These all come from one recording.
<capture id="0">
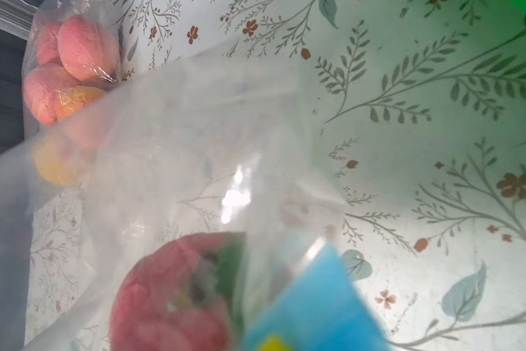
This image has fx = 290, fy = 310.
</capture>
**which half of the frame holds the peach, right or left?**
left

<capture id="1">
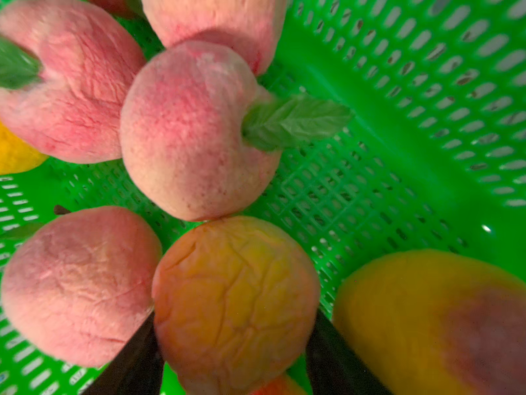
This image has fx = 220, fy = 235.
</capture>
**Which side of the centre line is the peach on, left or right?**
left

